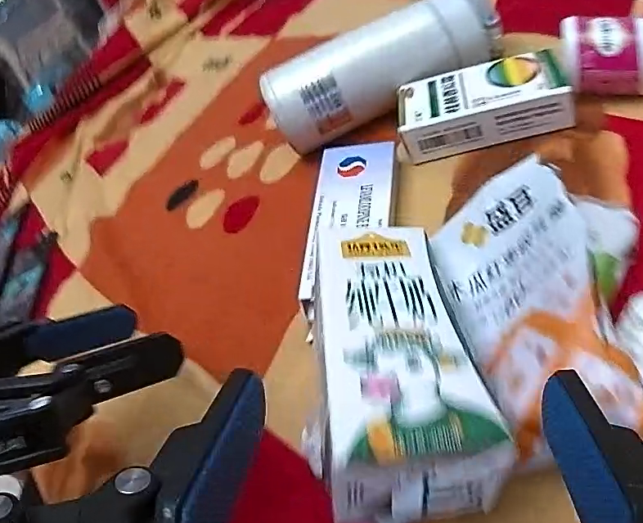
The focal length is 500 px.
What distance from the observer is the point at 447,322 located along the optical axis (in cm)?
15.4

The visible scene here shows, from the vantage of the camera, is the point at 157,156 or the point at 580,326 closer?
the point at 580,326

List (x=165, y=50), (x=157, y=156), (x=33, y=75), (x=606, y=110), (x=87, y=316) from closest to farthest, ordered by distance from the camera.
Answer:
1. (x=87, y=316)
2. (x=606, y=110)
3. (x=157, y=156)
4. (x=165, y=50)
5. (x=33, y=75)

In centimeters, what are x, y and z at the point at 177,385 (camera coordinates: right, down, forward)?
(-8.4, 7.0, 27.8)

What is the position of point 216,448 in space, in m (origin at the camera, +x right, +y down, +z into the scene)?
(-0.021, 0.036, 0.092)

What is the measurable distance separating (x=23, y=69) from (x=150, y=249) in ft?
10.67

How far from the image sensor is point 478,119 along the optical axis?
269mm

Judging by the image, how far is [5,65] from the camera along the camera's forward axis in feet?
8.12

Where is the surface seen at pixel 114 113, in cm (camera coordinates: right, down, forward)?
(-27.9, -19.1, 61.1)

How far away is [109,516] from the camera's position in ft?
0.23

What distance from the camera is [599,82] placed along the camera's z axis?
0.811 feet

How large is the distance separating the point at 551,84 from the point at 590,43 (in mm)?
35

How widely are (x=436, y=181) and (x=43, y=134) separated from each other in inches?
24.69

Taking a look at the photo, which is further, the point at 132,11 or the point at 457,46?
the point at 132,11

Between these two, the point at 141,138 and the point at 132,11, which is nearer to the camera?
the point at 141,138

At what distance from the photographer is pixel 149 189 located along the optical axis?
43.7 centimetres

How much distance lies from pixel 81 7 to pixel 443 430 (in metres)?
3.76

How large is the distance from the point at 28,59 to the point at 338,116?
3.39 meters

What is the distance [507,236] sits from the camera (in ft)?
0.65

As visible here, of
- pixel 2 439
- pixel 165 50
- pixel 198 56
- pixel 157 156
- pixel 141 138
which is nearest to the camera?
pixel 2 439

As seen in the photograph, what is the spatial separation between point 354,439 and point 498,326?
8.6 cm

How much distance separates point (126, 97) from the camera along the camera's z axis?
2.062 feet

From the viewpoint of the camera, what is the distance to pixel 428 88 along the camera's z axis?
29.8 cm
